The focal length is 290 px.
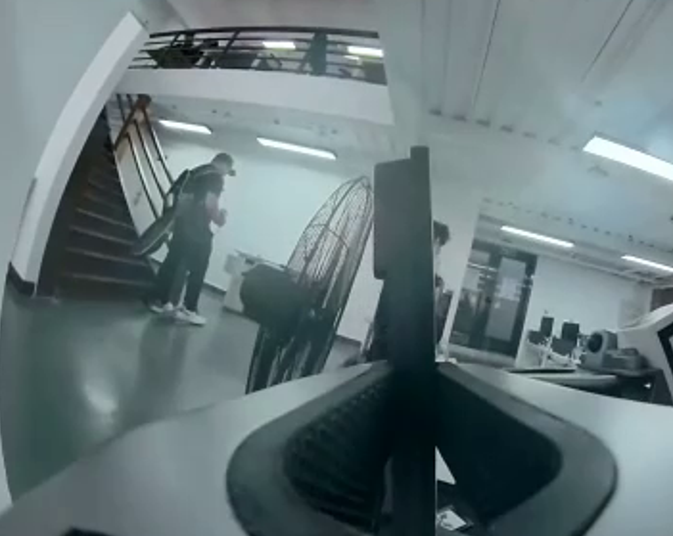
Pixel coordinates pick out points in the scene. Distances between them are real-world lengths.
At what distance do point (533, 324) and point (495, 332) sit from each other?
619 mm

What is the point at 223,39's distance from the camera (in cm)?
358.5

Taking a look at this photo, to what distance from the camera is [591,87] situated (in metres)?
1.263

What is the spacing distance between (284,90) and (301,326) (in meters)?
3.104

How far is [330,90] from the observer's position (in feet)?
9.163

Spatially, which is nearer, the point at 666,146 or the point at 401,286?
the point at 401,286

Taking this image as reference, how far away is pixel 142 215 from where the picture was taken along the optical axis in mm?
3517

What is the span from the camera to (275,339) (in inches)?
30.59

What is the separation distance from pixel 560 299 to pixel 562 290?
0.157m

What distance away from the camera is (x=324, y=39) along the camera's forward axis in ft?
10.243

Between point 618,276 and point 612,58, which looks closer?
point 612,58

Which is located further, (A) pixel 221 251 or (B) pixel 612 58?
(A) pixel 221 251

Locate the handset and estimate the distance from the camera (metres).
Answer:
(403, 284), 0.102 metres

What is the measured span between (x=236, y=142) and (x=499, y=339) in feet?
16.790

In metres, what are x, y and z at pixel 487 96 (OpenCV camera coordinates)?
(1.219, -1.429, 1.899)

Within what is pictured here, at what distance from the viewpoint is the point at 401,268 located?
10.2cm

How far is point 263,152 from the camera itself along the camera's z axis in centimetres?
407.0

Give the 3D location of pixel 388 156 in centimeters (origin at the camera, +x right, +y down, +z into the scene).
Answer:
(68.5, -156.7, 378.6)
